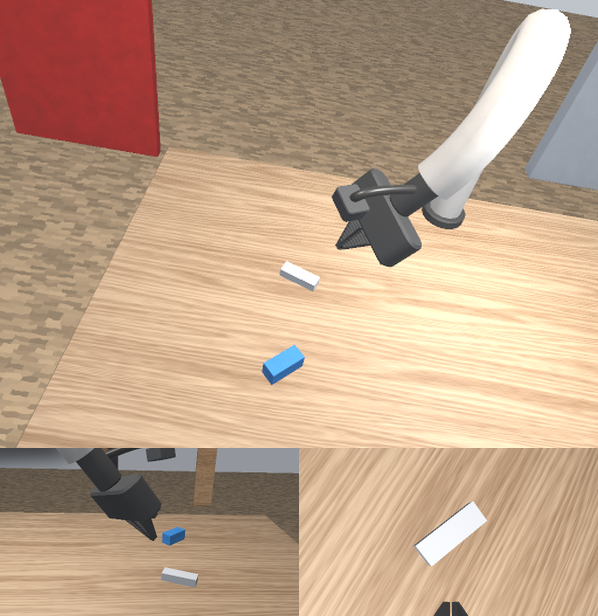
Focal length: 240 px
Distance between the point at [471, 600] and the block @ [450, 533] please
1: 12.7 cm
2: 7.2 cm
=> 2
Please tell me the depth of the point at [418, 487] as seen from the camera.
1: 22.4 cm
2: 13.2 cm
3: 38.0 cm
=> 1
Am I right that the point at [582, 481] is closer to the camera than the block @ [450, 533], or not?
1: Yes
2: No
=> 2
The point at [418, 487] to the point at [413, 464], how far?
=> 2.2 cm.
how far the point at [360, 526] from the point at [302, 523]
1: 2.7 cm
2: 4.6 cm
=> 2
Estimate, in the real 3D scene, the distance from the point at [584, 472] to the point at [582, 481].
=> 1.1 cm.
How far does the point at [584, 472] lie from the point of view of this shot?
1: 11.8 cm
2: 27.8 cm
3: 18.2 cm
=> 2
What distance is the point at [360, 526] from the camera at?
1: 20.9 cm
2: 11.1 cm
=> 1
